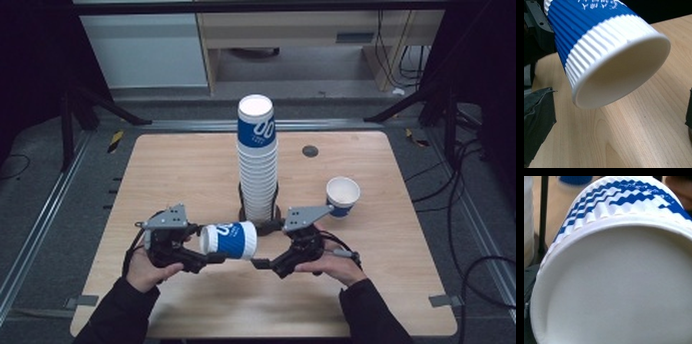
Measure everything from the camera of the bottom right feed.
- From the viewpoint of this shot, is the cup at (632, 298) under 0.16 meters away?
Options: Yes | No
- Yes
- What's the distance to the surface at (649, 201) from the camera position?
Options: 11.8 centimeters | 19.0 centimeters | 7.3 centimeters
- 7.3 centimeters
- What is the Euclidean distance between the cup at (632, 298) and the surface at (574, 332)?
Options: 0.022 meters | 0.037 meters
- 0.022 meters
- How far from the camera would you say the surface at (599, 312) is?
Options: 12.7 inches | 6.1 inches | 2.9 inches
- 2.9 inches
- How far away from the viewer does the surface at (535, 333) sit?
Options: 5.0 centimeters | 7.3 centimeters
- 7.3 centimeters
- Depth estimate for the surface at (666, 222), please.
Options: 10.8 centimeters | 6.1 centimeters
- 6.1 centimeters
